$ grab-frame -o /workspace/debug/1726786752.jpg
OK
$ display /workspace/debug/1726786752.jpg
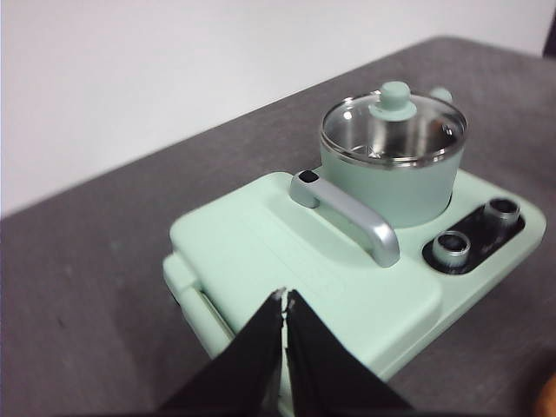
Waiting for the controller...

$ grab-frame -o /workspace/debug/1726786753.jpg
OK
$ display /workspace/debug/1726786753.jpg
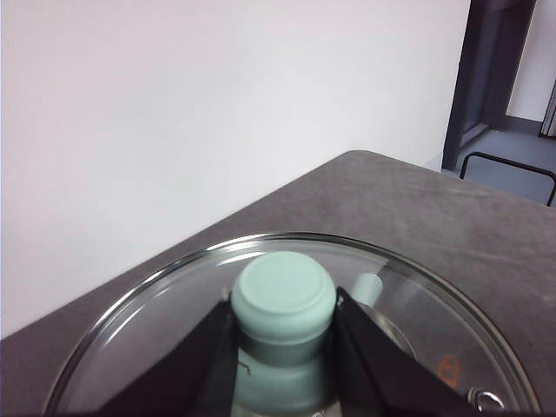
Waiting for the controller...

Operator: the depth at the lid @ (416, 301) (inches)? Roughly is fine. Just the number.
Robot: 6
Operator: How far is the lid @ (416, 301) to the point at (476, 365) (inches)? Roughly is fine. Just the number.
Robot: 1
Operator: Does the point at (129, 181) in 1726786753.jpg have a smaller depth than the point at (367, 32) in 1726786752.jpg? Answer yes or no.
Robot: Yes
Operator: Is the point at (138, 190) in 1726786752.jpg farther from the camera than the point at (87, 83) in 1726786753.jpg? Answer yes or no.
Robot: Yes
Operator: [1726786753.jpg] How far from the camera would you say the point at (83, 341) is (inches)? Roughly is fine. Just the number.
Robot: 6
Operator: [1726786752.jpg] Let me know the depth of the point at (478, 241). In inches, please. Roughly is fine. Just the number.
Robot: 16
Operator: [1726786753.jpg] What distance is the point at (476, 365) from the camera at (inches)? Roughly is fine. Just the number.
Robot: 5
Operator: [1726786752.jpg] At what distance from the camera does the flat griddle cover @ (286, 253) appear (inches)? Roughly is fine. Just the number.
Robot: 15
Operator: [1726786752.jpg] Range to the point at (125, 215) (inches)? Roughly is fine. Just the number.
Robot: 24
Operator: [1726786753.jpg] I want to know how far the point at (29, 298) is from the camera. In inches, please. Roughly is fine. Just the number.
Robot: 22
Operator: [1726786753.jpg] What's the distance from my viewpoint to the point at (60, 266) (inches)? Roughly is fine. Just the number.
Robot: 22
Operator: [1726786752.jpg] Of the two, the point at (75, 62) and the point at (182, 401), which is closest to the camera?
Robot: point at (182, 401)
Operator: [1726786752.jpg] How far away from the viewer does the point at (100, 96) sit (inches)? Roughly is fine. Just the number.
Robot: 25
